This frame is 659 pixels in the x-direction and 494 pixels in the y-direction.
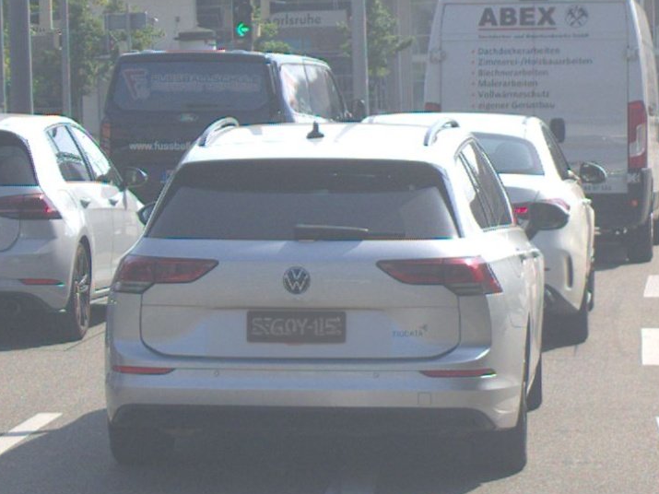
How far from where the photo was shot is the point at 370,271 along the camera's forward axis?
481 inches

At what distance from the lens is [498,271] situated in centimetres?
1227

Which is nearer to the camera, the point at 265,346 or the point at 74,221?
the point at 265,346

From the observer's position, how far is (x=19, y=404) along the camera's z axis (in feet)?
52.9

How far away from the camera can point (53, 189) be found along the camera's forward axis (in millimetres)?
19490

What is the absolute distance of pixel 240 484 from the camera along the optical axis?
12853 mm

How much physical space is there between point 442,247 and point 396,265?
0.25 metres

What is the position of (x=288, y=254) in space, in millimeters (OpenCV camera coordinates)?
(-156, 31, 12264)

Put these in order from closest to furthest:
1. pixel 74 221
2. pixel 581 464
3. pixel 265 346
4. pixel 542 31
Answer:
pixel 265 346 < pixel 581 464 < pixel 74 221 < pixel 542 31

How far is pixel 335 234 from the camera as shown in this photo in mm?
12275

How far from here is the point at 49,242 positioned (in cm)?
1943

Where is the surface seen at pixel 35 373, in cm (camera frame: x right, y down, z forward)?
(-166, 71, 1783)

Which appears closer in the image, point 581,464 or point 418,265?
point 418,265

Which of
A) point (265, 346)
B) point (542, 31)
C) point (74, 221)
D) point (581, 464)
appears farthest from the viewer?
point (542, 31)

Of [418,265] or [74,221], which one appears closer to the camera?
[418,265]

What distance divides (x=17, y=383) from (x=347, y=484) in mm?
4783

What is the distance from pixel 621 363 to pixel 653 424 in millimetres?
3368

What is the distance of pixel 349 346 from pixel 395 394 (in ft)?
0.99

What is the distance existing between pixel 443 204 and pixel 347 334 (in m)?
0.63

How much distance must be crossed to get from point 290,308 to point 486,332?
2.50 feet

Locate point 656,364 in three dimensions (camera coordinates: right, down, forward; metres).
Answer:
(1.89, 0.68, 18.45)

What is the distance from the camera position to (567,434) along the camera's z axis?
48.5 ft

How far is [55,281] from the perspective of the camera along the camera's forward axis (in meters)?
19.4
